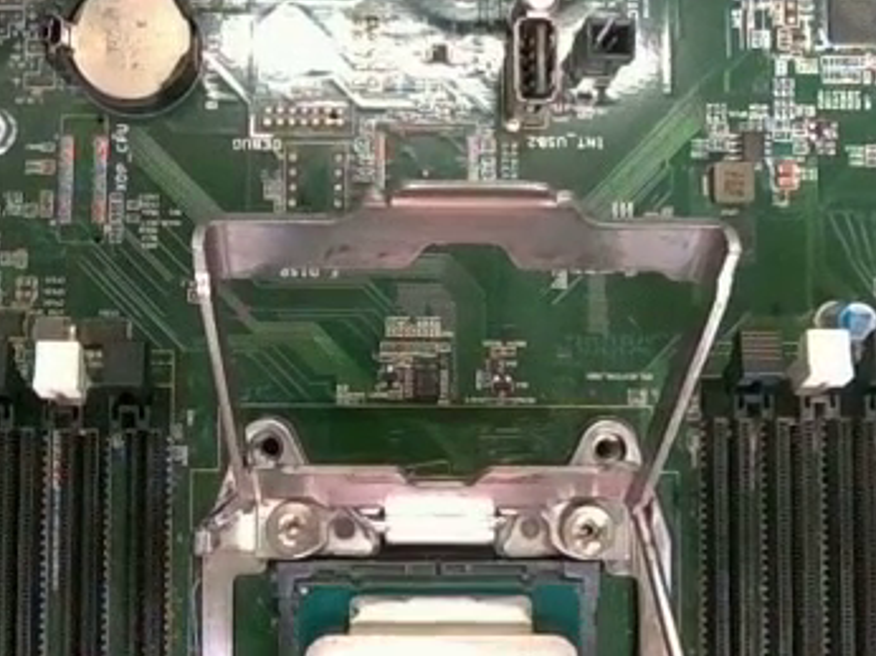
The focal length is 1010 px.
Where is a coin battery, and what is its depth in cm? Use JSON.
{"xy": [132, 44], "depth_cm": 16.2}
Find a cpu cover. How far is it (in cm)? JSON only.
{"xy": [464, 236], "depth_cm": 11.2}
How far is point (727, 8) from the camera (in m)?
0.170
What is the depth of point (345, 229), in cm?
11.0
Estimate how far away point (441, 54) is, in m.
0.169
